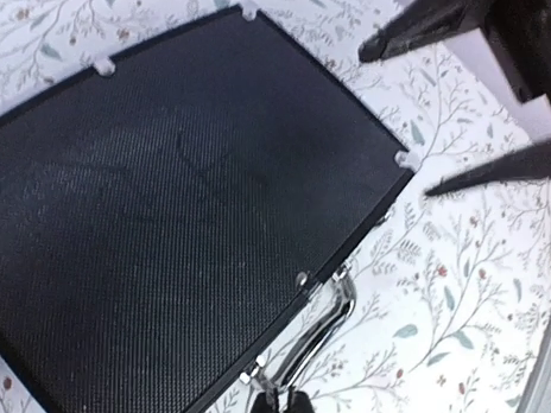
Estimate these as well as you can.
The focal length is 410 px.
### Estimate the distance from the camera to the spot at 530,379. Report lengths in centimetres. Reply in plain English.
33.1 cm, roughly.

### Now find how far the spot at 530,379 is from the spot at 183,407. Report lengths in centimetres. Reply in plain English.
About 35.1 cm apart.

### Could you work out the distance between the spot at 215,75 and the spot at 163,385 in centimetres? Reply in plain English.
They're about 19.6 cm apart.

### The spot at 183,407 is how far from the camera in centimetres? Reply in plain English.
Its depth is about 17.4 cm.

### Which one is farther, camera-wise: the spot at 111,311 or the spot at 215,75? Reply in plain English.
The spot at 215,75 is more distant.

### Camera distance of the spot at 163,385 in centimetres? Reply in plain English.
I'd say 17.6 cm.

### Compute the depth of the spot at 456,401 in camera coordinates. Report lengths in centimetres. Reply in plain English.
It's about 29.4 cm away.

